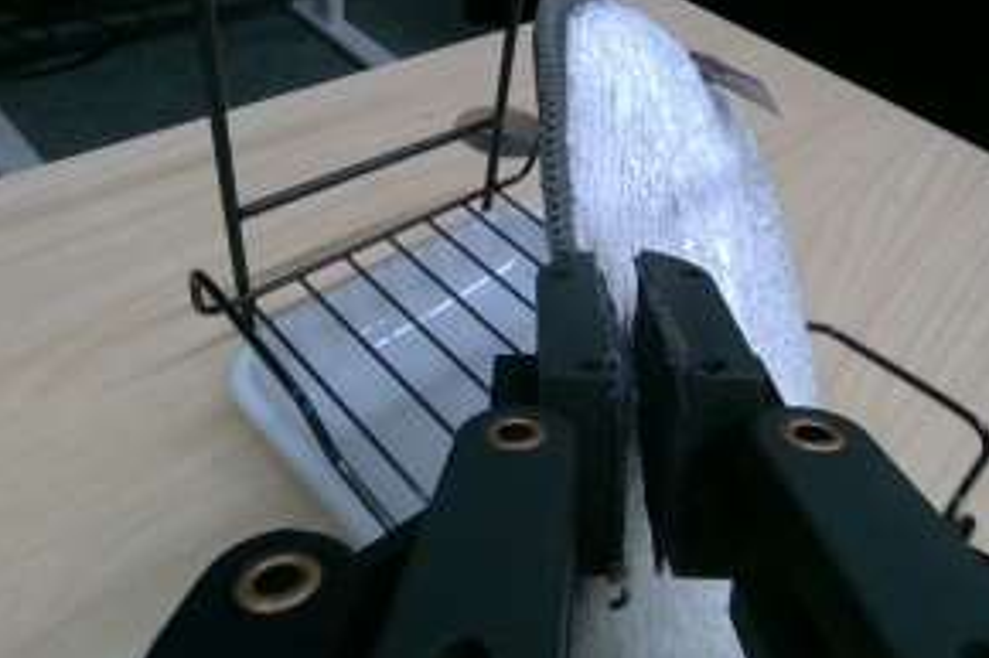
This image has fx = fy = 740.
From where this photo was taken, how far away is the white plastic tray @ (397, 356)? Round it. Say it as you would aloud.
Ten inches

